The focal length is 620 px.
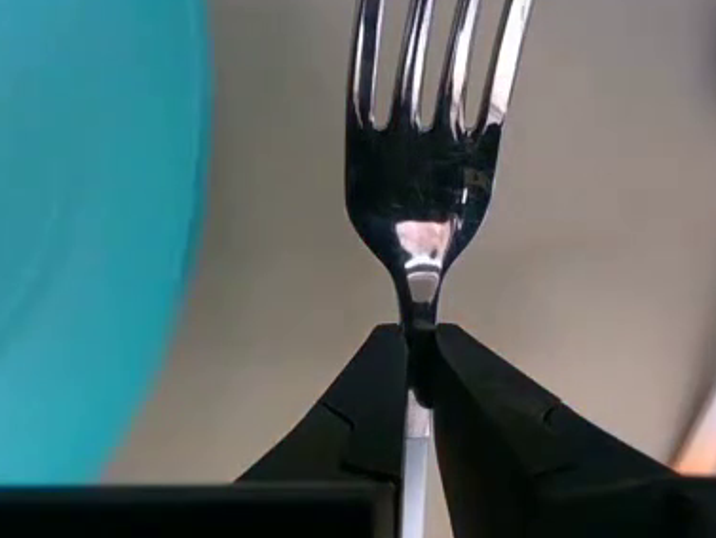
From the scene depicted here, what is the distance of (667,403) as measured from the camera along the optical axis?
146 millimetres

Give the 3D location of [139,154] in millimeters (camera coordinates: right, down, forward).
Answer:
(-43, -22, 122)

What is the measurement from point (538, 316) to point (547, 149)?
38mm

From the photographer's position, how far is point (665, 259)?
0.432ft

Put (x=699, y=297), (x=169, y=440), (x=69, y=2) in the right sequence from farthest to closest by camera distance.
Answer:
(x=169, y=440) → (x=699, y=297) → (x=69, y=2)

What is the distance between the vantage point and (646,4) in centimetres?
11.2

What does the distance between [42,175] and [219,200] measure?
3.5 centimetres

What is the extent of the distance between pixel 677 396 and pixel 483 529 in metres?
0.093

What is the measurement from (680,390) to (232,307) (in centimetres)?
10.6

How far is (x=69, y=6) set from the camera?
11.2cm

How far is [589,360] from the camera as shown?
0.465ft

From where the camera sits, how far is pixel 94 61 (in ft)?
0.380

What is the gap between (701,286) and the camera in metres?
0.134

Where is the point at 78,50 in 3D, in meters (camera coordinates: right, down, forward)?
(-0.052, -0.041, 0.115)

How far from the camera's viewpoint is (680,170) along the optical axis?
0.124m

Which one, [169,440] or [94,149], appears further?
[169,440]

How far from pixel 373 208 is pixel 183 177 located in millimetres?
44

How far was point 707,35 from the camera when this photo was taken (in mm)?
114

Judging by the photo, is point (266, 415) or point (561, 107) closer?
point (561, 107)

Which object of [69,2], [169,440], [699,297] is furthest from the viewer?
[169,440]

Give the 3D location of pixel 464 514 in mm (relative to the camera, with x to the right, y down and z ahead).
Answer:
(14, 33, 83)

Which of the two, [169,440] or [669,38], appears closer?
[669,38]
